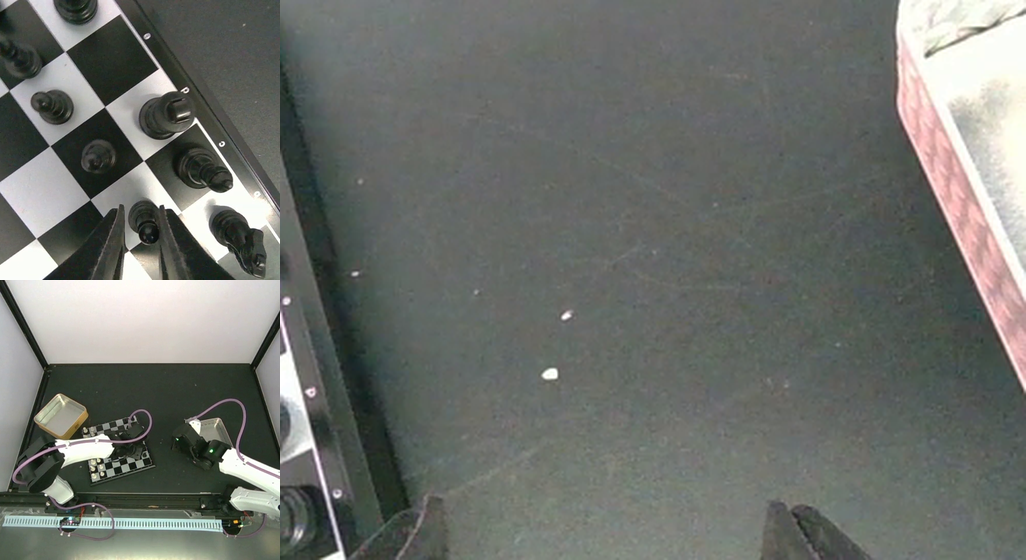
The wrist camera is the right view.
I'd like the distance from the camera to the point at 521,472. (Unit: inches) That's 9.0 inches.
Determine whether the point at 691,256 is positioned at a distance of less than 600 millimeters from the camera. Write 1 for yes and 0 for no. 1
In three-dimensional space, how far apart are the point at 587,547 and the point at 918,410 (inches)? Somewhere around 3.7 inches.
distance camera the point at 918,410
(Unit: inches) Its depth is about 8.0 inches.
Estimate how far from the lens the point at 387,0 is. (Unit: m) 0.278 meters or so.
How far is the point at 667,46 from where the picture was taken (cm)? Around 24.2 centimeters.
